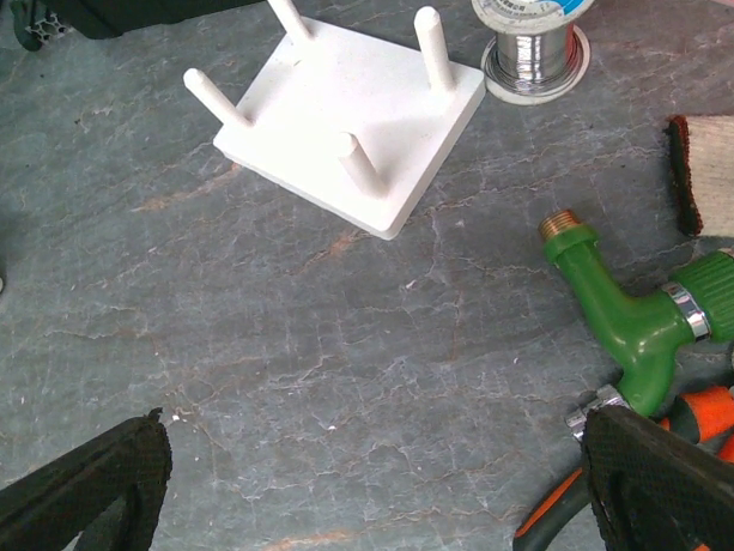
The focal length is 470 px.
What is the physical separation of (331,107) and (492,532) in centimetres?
26.9

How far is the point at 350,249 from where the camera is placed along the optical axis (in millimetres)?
296

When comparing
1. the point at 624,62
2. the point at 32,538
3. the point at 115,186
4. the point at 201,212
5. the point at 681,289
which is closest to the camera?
the point at 32,538

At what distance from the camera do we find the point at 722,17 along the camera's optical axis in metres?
0.268

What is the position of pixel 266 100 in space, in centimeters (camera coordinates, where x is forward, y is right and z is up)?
(33.1, -7.2, 12.6)

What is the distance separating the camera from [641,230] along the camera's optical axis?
0.249 metres

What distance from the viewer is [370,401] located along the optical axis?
0.266 metres

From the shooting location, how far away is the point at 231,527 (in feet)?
0.884

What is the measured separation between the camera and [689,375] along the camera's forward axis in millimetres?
224

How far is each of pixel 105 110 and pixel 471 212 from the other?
0.339m

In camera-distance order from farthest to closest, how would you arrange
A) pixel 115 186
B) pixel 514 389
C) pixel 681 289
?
pixel 115 186, pixel 514 389, pixel 681 289

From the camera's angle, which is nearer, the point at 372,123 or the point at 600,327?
the point at 600,327

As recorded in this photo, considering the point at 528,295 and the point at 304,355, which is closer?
the point at 528,295

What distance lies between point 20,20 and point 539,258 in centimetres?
54.8

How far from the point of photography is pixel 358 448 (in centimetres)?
26.1

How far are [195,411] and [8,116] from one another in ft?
1.237

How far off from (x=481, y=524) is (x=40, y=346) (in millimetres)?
341

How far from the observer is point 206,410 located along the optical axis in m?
0.295

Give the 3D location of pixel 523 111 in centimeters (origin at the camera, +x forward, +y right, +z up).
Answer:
(28.8, 9.7, 10.1)

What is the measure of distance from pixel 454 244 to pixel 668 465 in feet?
0.704

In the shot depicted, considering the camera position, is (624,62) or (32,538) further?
(624,62)

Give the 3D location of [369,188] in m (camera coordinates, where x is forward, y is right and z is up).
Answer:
(0.268, 0.001, 0.050)

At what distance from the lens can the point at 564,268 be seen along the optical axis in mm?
238
